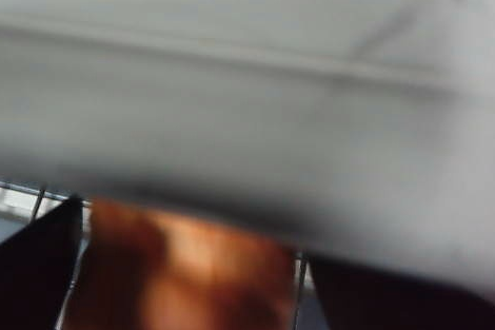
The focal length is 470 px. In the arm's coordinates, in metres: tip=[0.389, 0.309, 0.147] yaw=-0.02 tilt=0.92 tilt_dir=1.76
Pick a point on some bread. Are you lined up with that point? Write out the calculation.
Bread: at (182, 287)
Going straight down, the gripper lands at: (193, 209)
Offset right in the image: about 0.000 m
Offset up in the image: about -0.020 m
Image right, in the arm's axes = (cos(yaw), sin(yaw)) = (cos(-0.02), sin(-0.02)) = (1.000, -0.020)
Image up, in the arm's axes = (-sin(yaw), cos(yaw)) = (0.020, 1.000)
Move = offset right * image right + offset up * image up = 0.000 * (1.000, -0.020) + (-0.020) * (0.020, 1.000) = (0.000, -0.020) m
New position = tip + move = (0.389, 0.309) + (0.000, -0.020) = (0.389, 0.289) m
Distance to move = sqrt(0.000^2 + (-0.020)^2) = 0.02000 m
Lined up (within 0.02 m)? 0.02000 >= 0.02, so no
